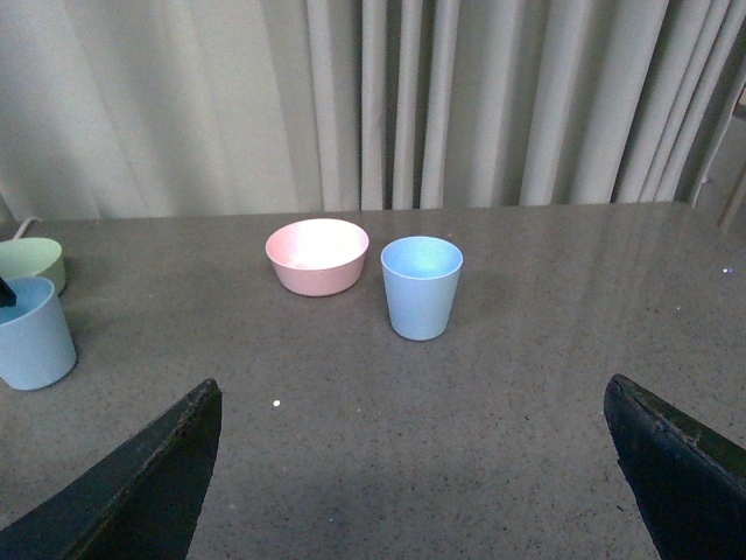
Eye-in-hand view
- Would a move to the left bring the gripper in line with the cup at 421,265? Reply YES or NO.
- NO
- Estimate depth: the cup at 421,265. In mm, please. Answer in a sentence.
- I'd estimate 470 millimetres.
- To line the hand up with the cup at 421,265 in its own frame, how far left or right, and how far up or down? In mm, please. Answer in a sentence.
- The gripper should go 39 millimetres to the right and 148 millimetres down.
